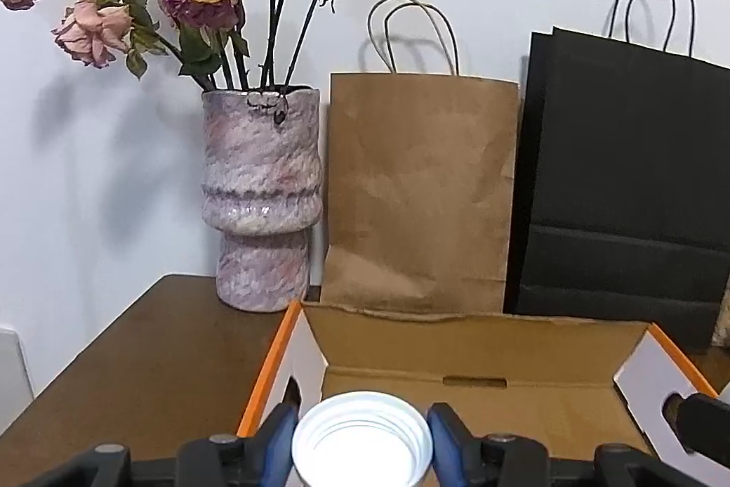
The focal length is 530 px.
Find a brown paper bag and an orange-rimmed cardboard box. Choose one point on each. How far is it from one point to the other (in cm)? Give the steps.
Brown paper bag: at (421, 149), depth ≈ 53.7 cm
Orange-rimmed cardboard box: at (569, 384), depth ≈ 46.0 cm
Gap across the image ≈ 27.0 cm
Depth gap = 53.7 − 46.0 = 7.7 cm
Distance = √(gap across the image² + depth gap²) = √(27.0² + 7.7²) = 28.1 cm
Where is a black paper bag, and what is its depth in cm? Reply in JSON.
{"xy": [635, 143], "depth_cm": 46.1}
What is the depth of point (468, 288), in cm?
56.5
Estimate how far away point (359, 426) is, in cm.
13.6
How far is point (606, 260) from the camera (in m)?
0.505
